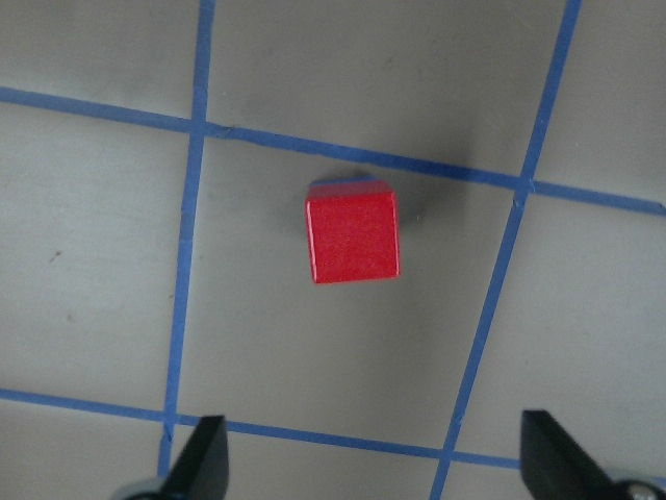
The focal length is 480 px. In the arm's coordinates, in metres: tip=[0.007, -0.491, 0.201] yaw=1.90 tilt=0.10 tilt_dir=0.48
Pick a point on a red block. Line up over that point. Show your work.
Red block: pixel (350, 214)
Going straight down, the gripper lands at: (346, 267)
Error right in the image ≈ -0.001 m
Error up in the image ≈ 0.053 m
Image right, in the arm's axes = (cos(yaw), sin(yaw)) = (cos(1.90), sin(1.90)) = (-0.323, 0.946)
Image up, in the arm's axes = (-sin(yaw), cos(yaw)) = (-0.946, -0.323)
Move = error right × image right + error up × image up = -0.001 × (-0.323, 0.946) + 0.053 × (-0.946, -0.323) = (-0.050, -0.018) m
New position = tip + move = (0.007, -0.491) + (-0.050, -0.018) = (-0.043, -0.509) m
Length of the move = √((-0.050)² + (-0.018)²) = 0.053 m
Already lined up (within 0.02 m)? 0.053 ≥ 0.02, so no
